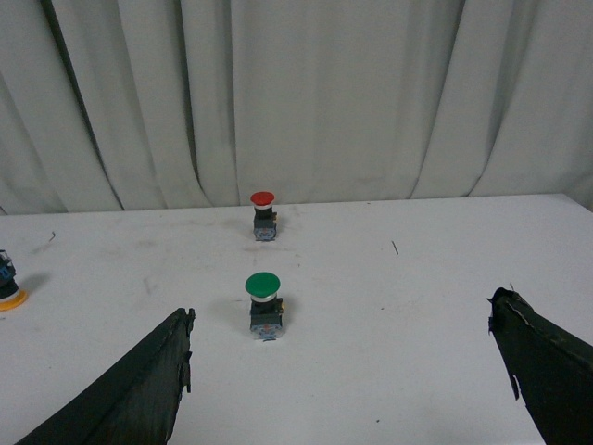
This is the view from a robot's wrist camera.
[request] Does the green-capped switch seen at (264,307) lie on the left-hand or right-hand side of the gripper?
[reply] Hmm, left.
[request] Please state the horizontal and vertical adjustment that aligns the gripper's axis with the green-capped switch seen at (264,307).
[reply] The sideways and vertical offset from the gripper's axis to the green-capped switch seen at (264,307) is 47 mm to the left and 225 mm down.
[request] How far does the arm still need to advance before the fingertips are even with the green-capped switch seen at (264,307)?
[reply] The green-capped switch seen at (264,307) is 247 mm ahead.
